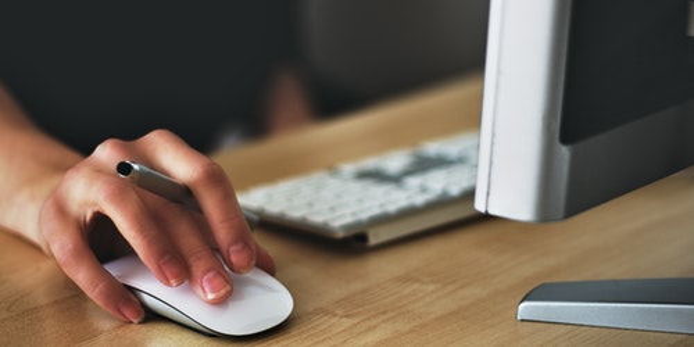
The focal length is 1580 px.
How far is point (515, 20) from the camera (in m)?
0.80
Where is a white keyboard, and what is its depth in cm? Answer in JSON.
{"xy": [375, 193], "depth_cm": 108.9}
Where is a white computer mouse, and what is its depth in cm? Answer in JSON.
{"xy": [201, 315], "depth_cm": 87.3}
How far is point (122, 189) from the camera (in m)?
0.91
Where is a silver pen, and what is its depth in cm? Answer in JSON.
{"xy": [165, 186], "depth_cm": 91.6}
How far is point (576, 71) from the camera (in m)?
0.81
